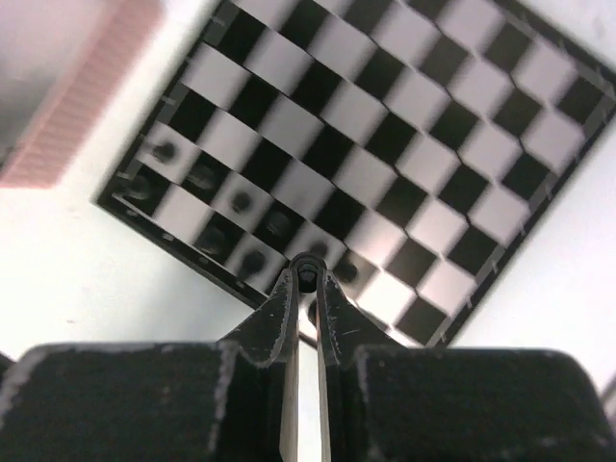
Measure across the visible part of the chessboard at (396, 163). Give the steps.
Physical size ≈ 26.6 cm
Opposite edges: (201, 33), (520, 245)
Size in the image = √((520 − 201)² + (245 − 33)²) = 383 px
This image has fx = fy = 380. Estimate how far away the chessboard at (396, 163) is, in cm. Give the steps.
Distance = focal length × physical size / size in the image = 380 × 26.6 / 383 = 26.4 cm
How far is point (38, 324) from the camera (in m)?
0.300
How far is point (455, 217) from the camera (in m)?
0.264
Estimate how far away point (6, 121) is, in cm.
28.0
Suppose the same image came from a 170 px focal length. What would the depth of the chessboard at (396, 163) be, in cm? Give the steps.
Distance = focal length × physical size / size in the image = 170 × 26.6 / 383 = 11.8 cm
